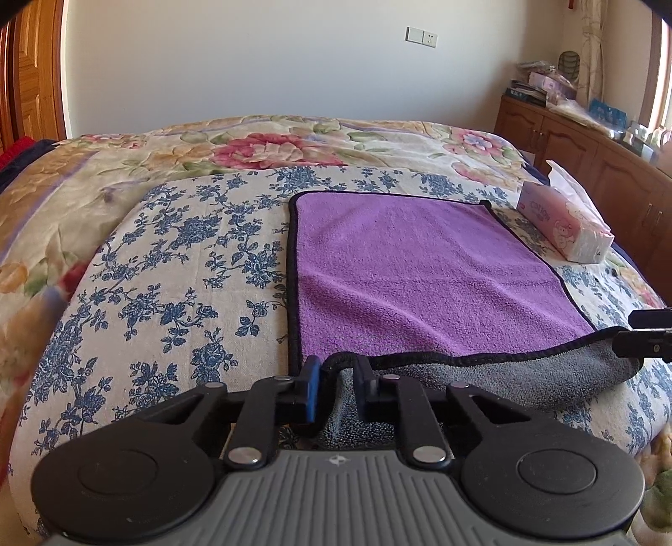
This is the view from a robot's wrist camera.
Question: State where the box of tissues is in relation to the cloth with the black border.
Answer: The box of tissues is to the right of the black-bordered cloth.

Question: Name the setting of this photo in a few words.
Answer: A bedroom, on a bed

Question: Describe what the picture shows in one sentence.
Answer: A robot gripper is pinching the edge of a purple and grey cloth with black trim, which lies on a blue-flowered cover on a bed beside a tissue box.

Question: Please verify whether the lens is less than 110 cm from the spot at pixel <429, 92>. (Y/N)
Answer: N

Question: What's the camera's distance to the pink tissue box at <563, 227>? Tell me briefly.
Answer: The depth of the pink tissue box at <563, 227> is 33.9 cm.

